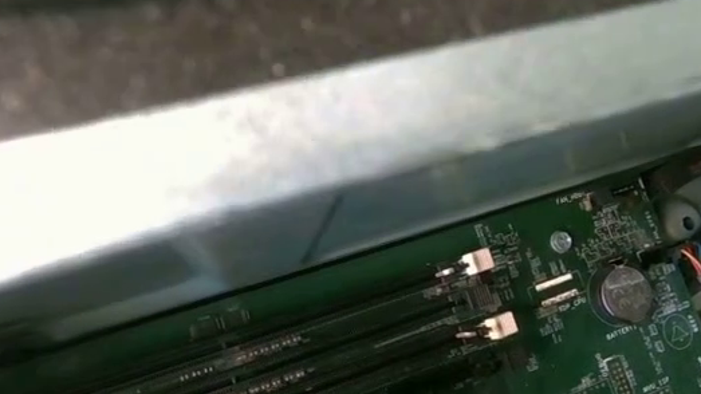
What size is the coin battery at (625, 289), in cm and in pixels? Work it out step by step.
Physical span ~ 2.0 cm
Opposite edges: (625, 264), (625, 323)
Apparent span = 323 - 264 = 59 px
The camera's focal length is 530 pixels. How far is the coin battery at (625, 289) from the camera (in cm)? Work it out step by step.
Distance from the camera = focal length * physical span / apparent span = 530 * 2.0 / 59 = 18.0 cm
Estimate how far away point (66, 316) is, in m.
0.13
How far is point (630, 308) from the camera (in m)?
0.18
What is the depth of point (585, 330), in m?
0.18
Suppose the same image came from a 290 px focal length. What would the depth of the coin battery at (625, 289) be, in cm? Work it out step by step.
Distance from the camera = focal length * physical span / apparent span = 290 * 2.0 / 59 = 9.8 cm
